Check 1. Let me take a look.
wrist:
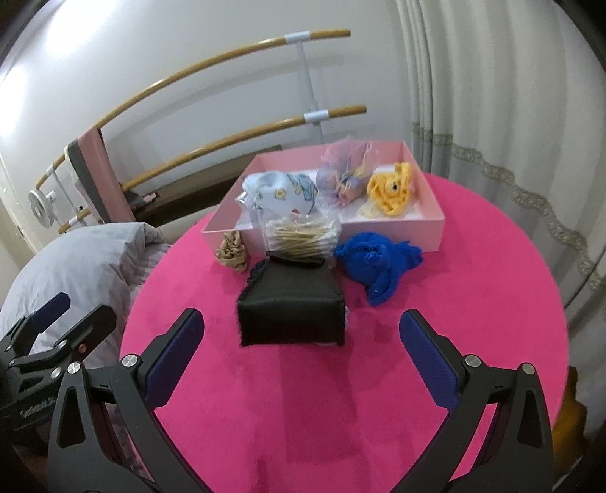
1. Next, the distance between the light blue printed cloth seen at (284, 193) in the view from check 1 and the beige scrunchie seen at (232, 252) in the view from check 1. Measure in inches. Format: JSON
{"value_in": 3.8}
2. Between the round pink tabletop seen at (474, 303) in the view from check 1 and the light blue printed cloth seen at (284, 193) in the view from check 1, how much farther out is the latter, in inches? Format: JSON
{"value_in": 4.0}
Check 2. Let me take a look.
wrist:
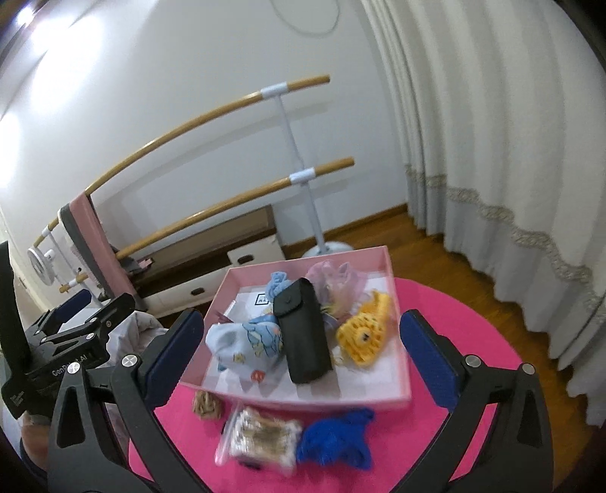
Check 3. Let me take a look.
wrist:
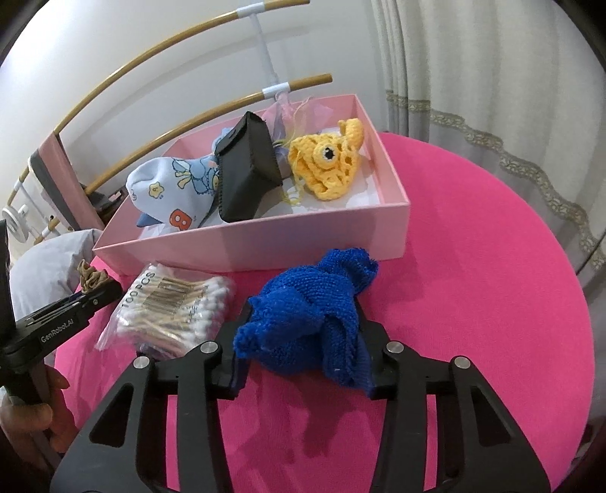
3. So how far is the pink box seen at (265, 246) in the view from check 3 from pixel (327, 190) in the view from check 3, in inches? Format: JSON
{"value_in": 3.0}
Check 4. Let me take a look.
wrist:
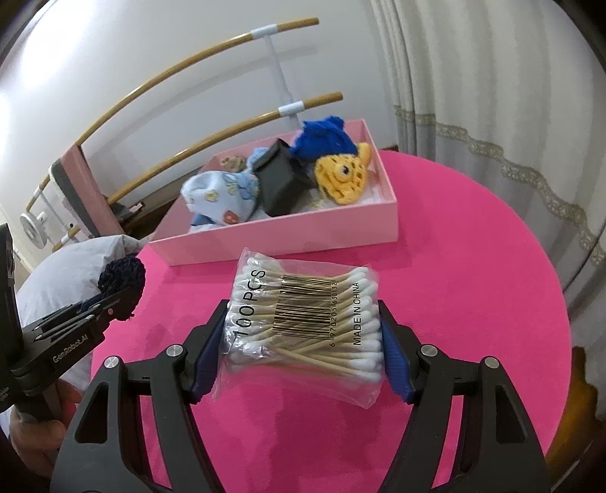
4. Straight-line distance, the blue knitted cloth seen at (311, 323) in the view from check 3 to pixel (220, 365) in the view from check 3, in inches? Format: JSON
{"value_in": 1.4}
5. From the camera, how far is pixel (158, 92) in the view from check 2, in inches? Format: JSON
{"value_in": 37.7}
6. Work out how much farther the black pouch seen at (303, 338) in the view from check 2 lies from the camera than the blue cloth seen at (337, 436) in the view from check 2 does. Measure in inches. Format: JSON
{"value_in": 3.9}
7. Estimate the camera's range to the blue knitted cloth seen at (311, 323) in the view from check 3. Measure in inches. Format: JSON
{"value_in": 3.2}
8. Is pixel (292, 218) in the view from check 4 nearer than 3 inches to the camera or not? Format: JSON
{"value": false}
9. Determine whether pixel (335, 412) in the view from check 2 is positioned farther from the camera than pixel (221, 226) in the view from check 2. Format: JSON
{"value": false}
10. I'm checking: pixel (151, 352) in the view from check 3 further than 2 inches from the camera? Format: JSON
{"value": true}
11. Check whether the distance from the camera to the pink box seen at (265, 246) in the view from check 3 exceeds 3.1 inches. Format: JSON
{"value": true}
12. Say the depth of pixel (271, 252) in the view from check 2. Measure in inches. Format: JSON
{"value_in": 52.8}
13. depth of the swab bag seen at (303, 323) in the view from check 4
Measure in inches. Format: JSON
{"value_in": 3.8}
